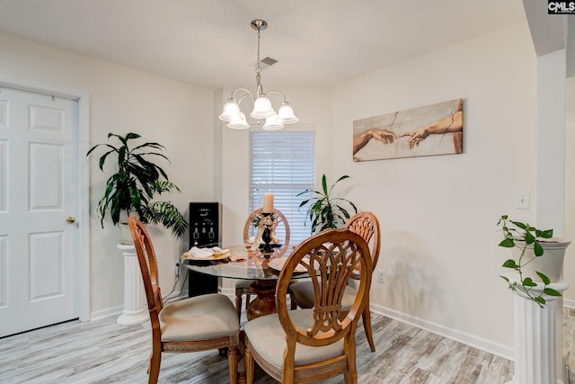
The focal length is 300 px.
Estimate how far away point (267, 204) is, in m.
2.174
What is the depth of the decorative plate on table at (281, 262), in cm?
182.5
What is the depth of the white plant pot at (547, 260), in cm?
154.3
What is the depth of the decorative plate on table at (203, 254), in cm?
203.7
